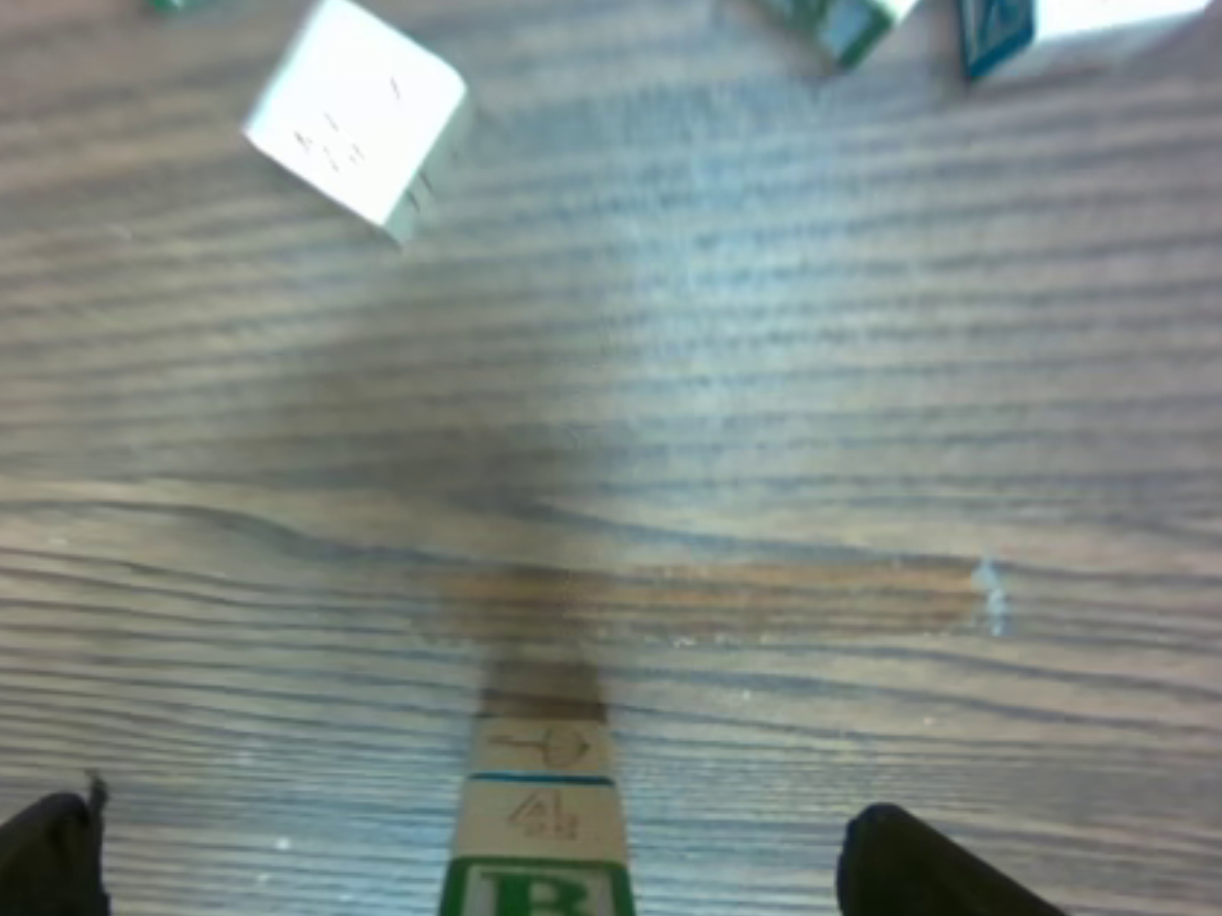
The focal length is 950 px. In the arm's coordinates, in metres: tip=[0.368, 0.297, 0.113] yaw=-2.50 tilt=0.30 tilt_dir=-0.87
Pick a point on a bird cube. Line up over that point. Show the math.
Bird cube: pixel (360, 118)
Going straight down, the gripper lands at: (509, 591)
Offset right in the picture ≈ -0.027 m
Offset up in the picture ≈ 0.094 m
Picture right, in the arm's axes = (cos(yaw), sin(yaw)) = (cos(-2.50), sin(-2.50)) = (-0.801, -0.598)
Picture up, in the arm's axes = (-sin(yaw), cos(yaw)) = (0.598, -0.801)
Move = offset right * picture right + offset up * picture up = -0.027 * (-0.801, -0.598) + 0.094 * (0.598, -0.801) = (0.078, -0.059) m
Target = tip + move = (0.368, 0.297) + (0.078, -0.059) = (0.446, 0.238) m
Distance to move = sqrt(0.078^2 + (-0.059)^2) = 0.098 m
Lined up to begin with (within 0.02 m)? 0.098 >= 0.02, so no
